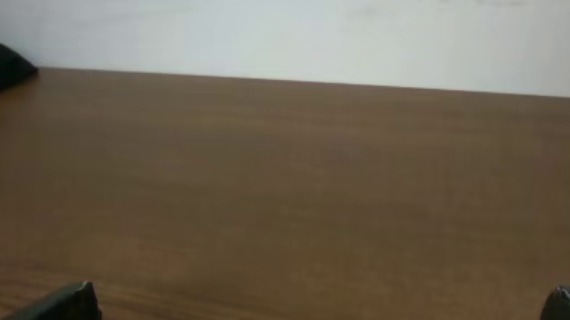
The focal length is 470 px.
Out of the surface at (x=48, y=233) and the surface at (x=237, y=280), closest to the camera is the surface at (x=237, y=280).
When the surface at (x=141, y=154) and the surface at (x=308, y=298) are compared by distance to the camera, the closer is the surface at (x=308, y=298).
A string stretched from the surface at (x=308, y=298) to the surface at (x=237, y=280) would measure 54 mm.
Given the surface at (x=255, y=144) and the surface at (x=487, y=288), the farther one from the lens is the surface at (x=255, y=144).
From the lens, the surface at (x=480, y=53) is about 561 mm away.
